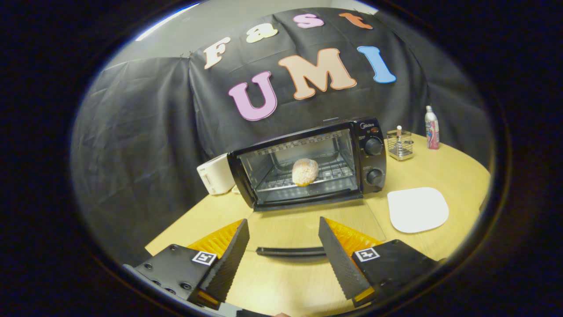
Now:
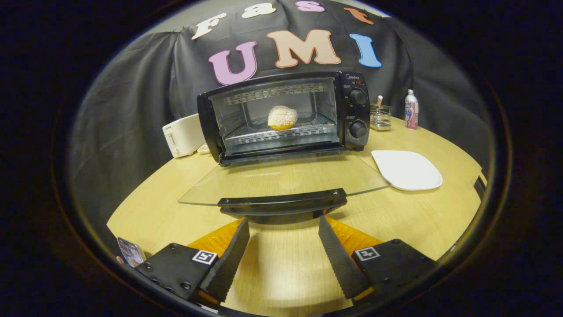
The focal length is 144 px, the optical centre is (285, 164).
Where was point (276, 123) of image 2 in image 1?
[299, 182]
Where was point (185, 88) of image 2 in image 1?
[211, 123]
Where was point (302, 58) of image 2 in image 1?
[319, 86]
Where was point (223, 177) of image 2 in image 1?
[257, 221]
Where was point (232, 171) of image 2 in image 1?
[265, 215]
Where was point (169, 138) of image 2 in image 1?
[204, 178]
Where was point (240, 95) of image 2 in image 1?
[265, 148]
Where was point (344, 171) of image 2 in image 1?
[359, 217]
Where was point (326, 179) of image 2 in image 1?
hidden
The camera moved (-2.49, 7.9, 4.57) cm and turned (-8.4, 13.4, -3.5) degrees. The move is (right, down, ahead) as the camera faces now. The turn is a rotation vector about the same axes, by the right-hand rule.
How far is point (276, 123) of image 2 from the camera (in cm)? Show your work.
Same point in image 1: (299, 182)
Lens distortion: too large to triangulate
Depth by eye ~ 25.2 cm
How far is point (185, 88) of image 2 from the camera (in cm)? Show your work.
Same point in image 1: (211, 123)
Lens distortion: too large to triangulate
Depth by eye ~ 62.3 cm
